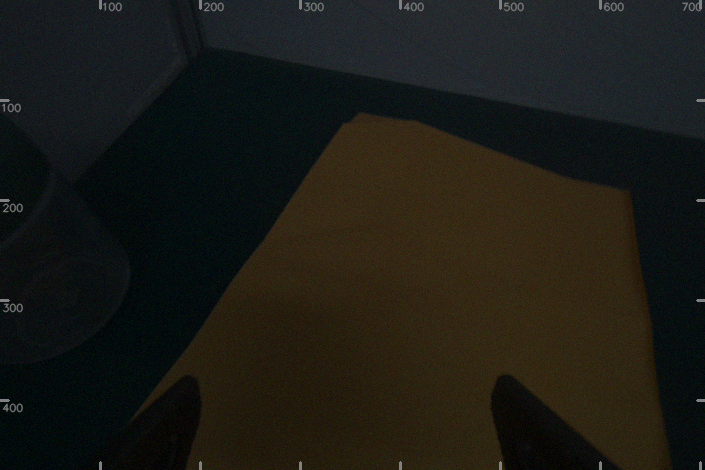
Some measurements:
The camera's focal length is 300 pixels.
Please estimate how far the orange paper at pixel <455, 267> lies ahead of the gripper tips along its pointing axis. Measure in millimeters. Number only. 129
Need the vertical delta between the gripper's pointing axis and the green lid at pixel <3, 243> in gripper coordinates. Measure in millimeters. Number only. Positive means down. -26
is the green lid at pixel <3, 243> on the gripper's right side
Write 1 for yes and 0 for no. 0
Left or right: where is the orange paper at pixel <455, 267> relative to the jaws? right
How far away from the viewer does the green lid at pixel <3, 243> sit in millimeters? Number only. 123
